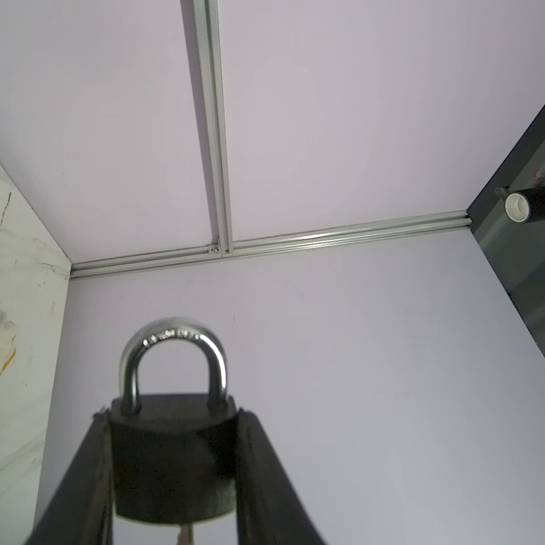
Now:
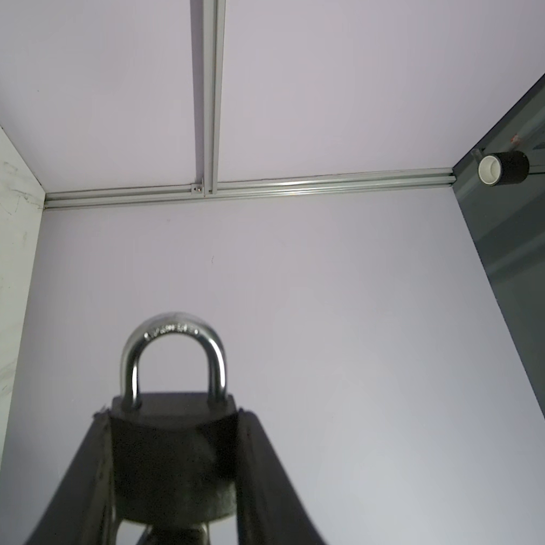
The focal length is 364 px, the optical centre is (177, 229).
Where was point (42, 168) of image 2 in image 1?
[68, 241]
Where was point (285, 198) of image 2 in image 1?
[301, 252]
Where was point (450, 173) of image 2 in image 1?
[466, 216]
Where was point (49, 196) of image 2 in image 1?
[75, 266]
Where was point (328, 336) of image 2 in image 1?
[359, 391]
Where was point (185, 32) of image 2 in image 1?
[190, 113]
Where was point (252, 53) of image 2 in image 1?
[251, 125]
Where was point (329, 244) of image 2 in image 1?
[350, 295]
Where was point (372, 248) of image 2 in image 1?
[395, 297]
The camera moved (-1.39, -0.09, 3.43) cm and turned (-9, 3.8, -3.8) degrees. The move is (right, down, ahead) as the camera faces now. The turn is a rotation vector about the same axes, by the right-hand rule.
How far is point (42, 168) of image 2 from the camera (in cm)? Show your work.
Match in image 1: (68, 241)
Lens distortion: small
Without the rotation = (68, 241) rotated by (9, -3.8, 3.8) degrees = (41, 175)
Shift in y = 175 − 168 = 7 px, too small to triangulate
Depth ≈ 79.8 cm
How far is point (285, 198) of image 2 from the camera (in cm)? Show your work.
Match in image 1: (301, 252)
Lens distortion: small
Without the rotation = (301, 252) rotated by (9, -3.8, 3.8) degrees = (275, 202)
Shift in x = 275 − 285 = -10 px
Pixels from centre = 275 − 177 = 98 px
Depth = (focal length × move right − pixels from centre × move ahead) ÷ shift = (364 × (-1.39) − 98 × 3.43) ÷ (-10) = (-505.96 − 336.14) ÷ (-10) = -842.1 ÷ (-10) = 84.2 cm
